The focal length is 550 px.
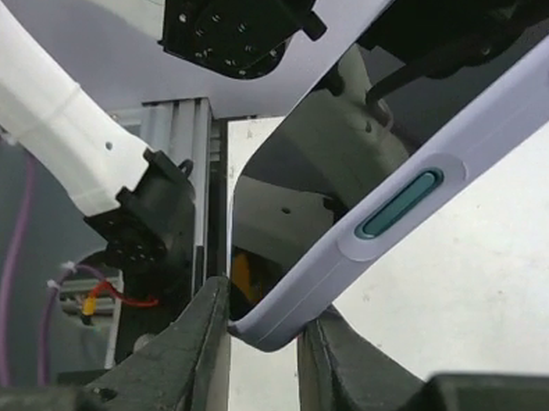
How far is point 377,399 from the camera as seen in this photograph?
0.072m

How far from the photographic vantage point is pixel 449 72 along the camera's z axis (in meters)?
0.105

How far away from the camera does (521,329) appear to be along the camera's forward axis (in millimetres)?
487

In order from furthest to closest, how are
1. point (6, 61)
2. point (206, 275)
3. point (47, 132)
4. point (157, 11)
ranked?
point (206, 275) → point (47, 132) → point (6, 61) → point (157, 11)

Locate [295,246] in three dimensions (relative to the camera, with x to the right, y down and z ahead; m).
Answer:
(0.005, 0.009, 0.118)

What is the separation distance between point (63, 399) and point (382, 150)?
8.6 cm

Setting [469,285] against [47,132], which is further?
[469,285]

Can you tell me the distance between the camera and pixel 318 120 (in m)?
0.148

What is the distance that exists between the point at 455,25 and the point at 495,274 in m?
0.463

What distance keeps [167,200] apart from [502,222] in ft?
1.135

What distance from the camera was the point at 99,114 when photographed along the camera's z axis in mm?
429

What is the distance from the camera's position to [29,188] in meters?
0.668

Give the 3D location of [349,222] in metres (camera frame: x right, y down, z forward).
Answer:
(0.014, 0.003, 0.103)

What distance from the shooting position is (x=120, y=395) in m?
0.073

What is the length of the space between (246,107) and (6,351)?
0.439m

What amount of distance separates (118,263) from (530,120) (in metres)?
0.449

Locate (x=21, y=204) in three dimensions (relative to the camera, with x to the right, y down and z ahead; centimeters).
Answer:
(-30.2, -0.1, 65.5)

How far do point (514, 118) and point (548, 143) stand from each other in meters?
0.618

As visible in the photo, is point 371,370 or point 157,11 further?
point 157,11

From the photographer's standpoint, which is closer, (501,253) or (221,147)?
(501,253)

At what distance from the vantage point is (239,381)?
48.4 cm

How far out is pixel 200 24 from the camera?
27.3 centimetres

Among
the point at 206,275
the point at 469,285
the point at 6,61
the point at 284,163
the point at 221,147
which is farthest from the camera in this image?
the point at 221,147
